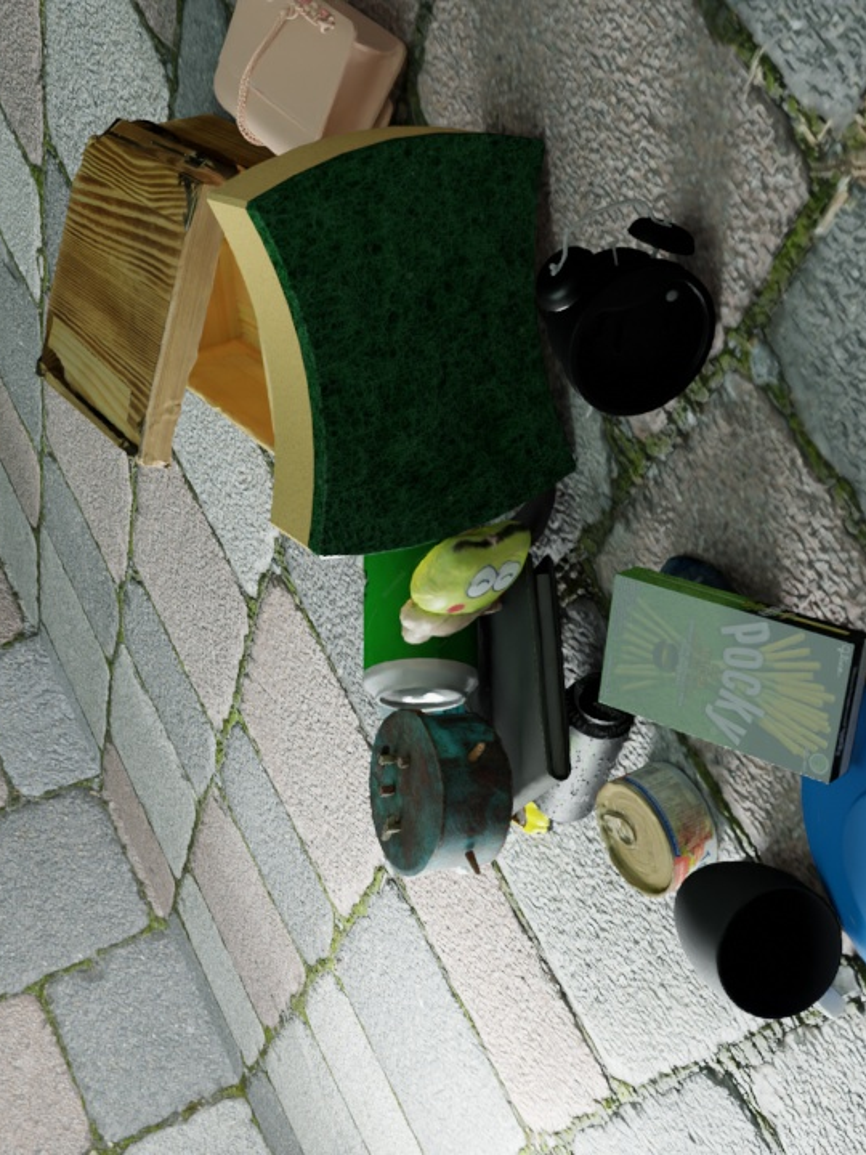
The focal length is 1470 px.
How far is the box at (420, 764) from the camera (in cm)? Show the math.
Edge pixels: (410, 655), (418, 873)
Actual span: about 19.0 cm
Apparent span = sqrt((418 - 410)^2 + (873 - 655)^2) = 218 px
Depth = focal length * actual span / apparent span = 1470 * 19.0 / 218 = 128.1 cm
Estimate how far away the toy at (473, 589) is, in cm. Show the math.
Edge pixels: (400, 623), (529, 531)
Actual span: about 10.9 cm
Apparent span = sqrt((529 - 400)^2 + (623 - 531)^2) = 158 px
Depth = focal length * actual span / apparent span = 1470 * 10.9 / 158 = 101.4 cm
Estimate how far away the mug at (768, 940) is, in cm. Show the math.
Edge pixels: (678, 936), (842, 936)
Actual span: about 10.3 cm
Apparent span = 842 - 678 = 164 px
Depth = focal length * actual span / apparent span = 1470 * 10.3 / 164 = 92.3 cm
